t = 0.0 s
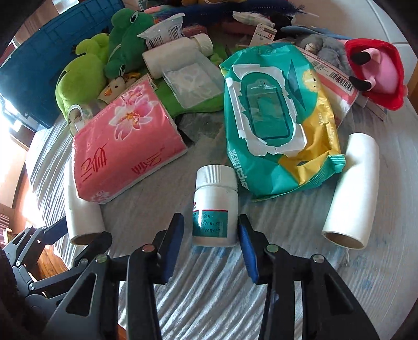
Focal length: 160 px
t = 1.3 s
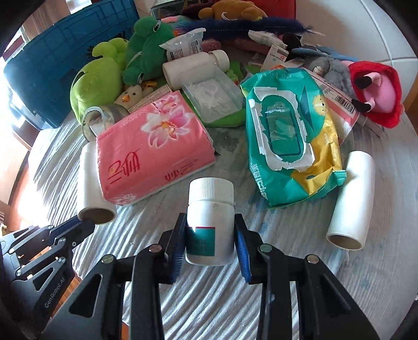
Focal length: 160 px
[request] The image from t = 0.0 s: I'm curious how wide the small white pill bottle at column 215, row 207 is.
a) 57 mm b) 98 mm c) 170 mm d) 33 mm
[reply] d)
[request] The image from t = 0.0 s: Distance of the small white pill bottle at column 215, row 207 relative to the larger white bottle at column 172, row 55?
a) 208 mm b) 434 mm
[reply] a)
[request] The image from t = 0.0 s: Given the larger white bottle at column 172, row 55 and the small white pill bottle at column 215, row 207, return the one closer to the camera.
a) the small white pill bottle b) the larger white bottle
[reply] a)
